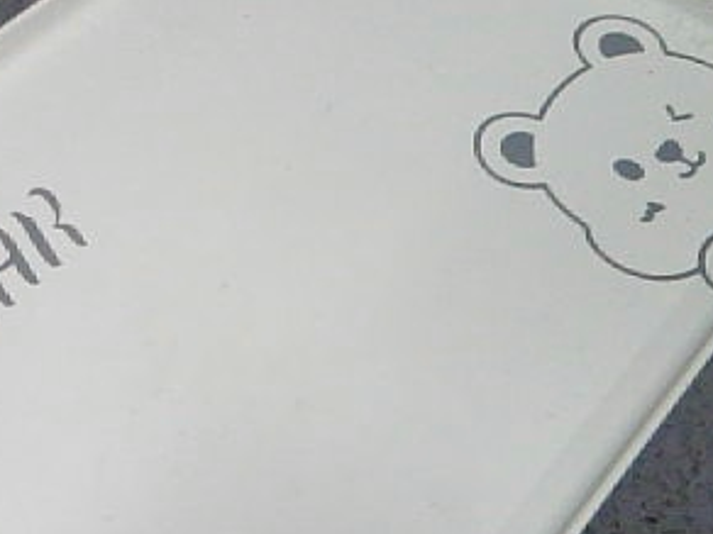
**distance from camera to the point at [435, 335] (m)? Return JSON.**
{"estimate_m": 0.391}

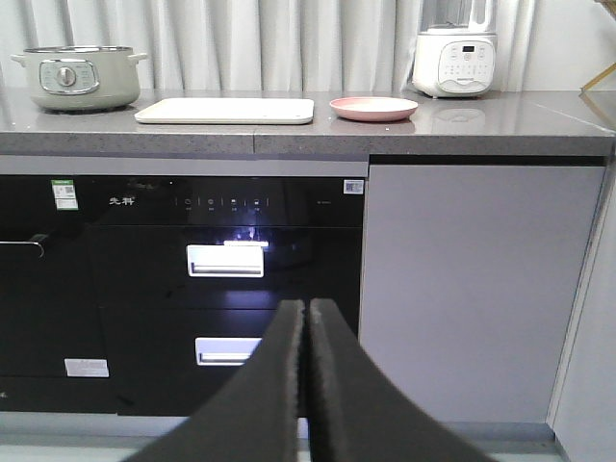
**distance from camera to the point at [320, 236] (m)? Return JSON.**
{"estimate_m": 1.002}

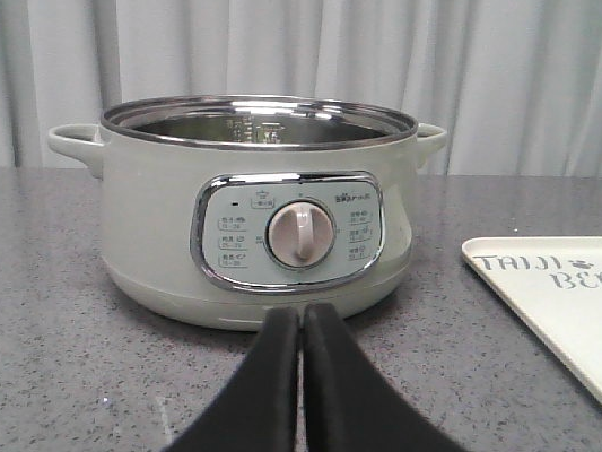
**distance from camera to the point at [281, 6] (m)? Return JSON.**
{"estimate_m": 0.741}

